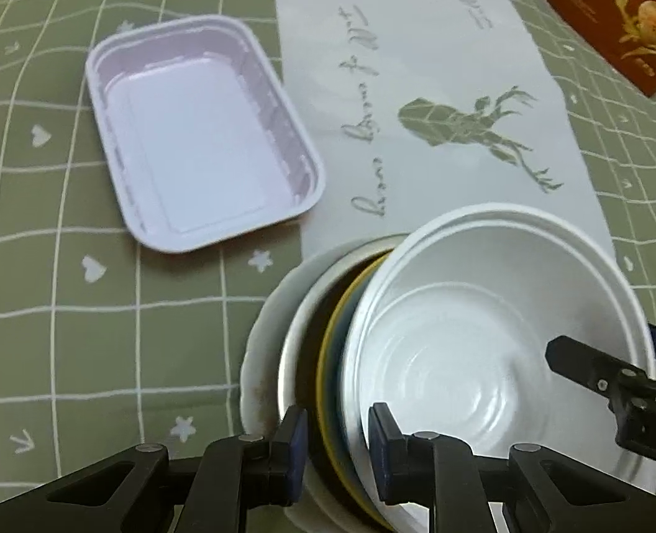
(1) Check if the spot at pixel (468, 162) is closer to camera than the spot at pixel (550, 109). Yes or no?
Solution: Yes.
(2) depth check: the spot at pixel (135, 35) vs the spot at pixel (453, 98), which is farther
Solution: The spot at pixel (453, 98).
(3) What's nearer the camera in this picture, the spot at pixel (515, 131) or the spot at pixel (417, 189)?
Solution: The spot at pixel (417, 189).
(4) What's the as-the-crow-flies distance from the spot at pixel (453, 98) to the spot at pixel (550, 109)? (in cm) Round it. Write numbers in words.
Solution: Thirteen centimetres.
